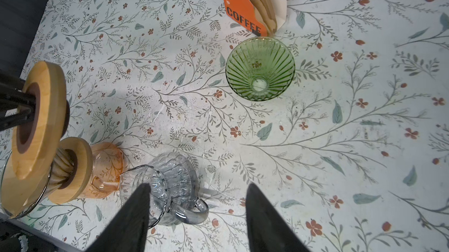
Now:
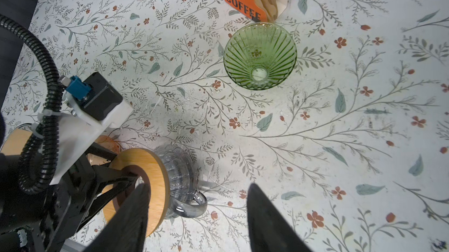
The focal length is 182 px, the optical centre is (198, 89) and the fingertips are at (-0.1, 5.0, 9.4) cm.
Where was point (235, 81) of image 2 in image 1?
[236, 92]
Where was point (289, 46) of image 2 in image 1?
[288, 59]
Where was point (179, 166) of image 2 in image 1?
[181, 173]
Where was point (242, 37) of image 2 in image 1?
[243, 49]
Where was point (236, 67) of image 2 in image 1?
[237, 78]
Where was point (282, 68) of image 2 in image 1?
[281, 80]
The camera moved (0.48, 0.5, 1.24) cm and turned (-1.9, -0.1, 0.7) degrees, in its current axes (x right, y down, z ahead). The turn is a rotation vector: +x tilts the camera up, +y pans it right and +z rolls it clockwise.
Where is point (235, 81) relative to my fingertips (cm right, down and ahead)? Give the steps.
Match in image 1: (236, 92)
Lens distortion: small
Corrected for the turn = (236, 92) rotated by (1.9, 0.1, -0.7) degrees = (236, 85)
Disparity in y = 85 − 81 = 4 px, too small to triangulate
Depth by eye ≈ 25.4 cm
Right of the camera = (x − centre x) × depth / focal length = (235 − 198) × 25.4 / 182 = 5.2 cm
Down from the camera = (y − centre y) × depth / focal length = (81 − 89) × 25.4 / 182 = -1.1 cm
From the fingertips = (right, down, depth) − fingertips = (5.2, -1.1, 25.4) − (-0.1, 5.0, 9.4) = (5.3, -6.1, 16.0) cm
Between the fingers? no
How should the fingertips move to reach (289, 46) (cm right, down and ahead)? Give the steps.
Match in image 1: (288, 59)
Lens distortion: small
Corrected for the turn = (288, 59) rotated by (1.9, 0.1, -0.7) degrees = (289, 52)
Disparity in y = 52 − 46 = 6 px, too small to triangulate
Depth by eye ≈ 24.6 cm
Right of the camera ≈ 12.4 cm
Down from the camera ≈ -5.5 cm
From the fingertips = (right, down, depth) − fingertips = (12.4, -5.5, 24.6) − (-0.1, 5.0, 9.4) = (12.5, -10.5, 15.2) cm
Between the fingers? no
